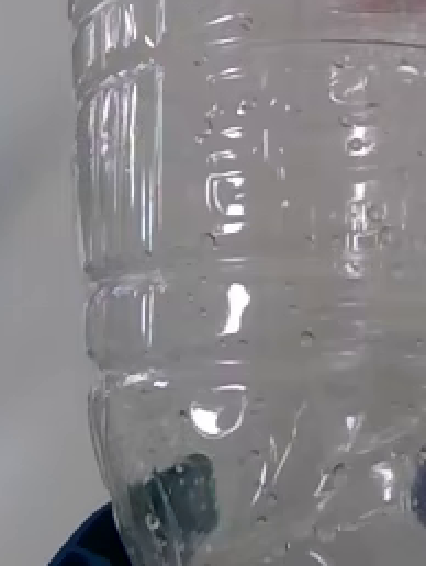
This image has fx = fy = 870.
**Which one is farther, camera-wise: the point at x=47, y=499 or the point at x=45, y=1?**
The point at x=45, y=1.

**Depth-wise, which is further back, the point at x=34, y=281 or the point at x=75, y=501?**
The point at x=34, y=281.

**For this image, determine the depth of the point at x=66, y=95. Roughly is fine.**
504 mm.

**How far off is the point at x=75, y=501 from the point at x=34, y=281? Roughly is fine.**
123 mm.

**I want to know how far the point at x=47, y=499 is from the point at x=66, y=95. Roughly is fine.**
246 mm.

